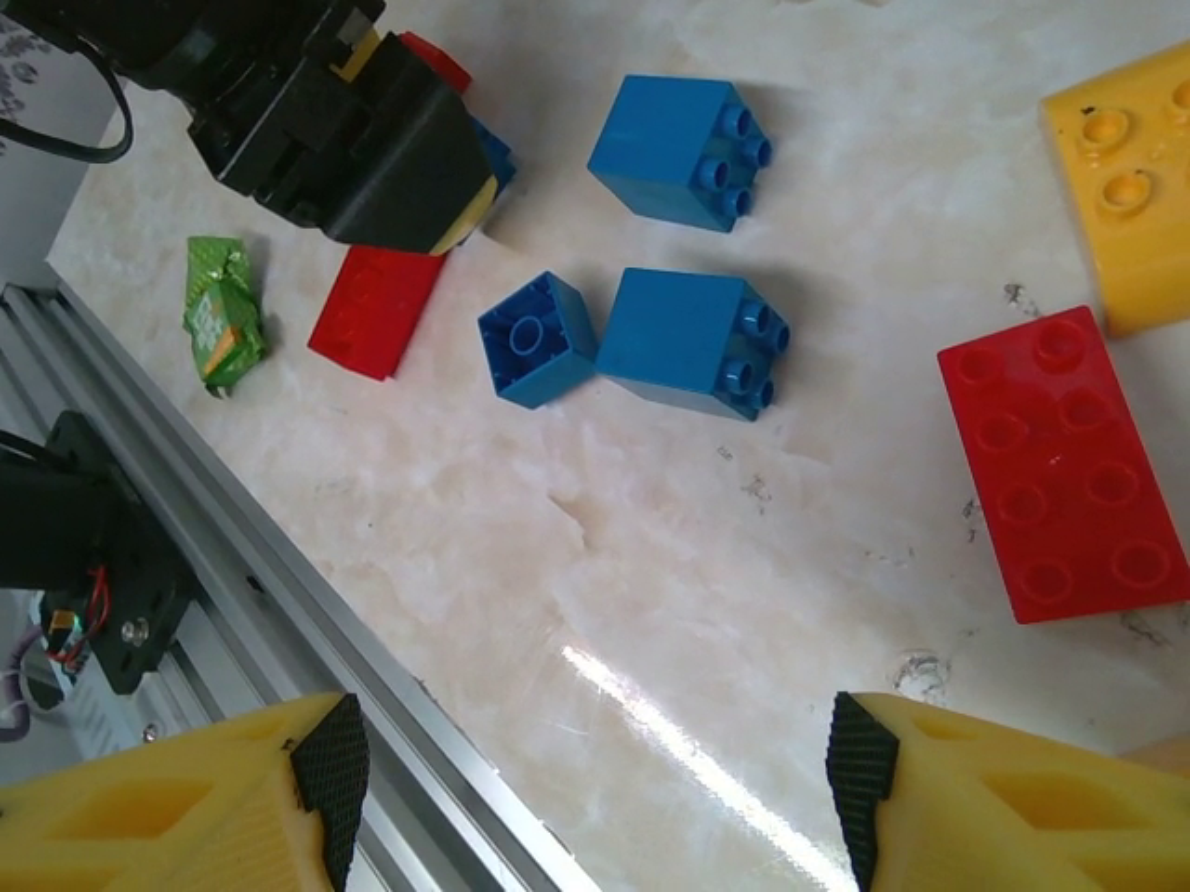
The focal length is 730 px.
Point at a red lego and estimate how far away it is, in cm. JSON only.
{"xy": [1081, 528], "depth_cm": 14.7}
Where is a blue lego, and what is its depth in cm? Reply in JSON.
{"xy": [679, 153], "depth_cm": 20.6}
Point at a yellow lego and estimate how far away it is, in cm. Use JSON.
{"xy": [1118, 129], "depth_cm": 15.8}
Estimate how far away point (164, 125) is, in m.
0.478
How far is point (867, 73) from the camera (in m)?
0.215
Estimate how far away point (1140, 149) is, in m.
0.156
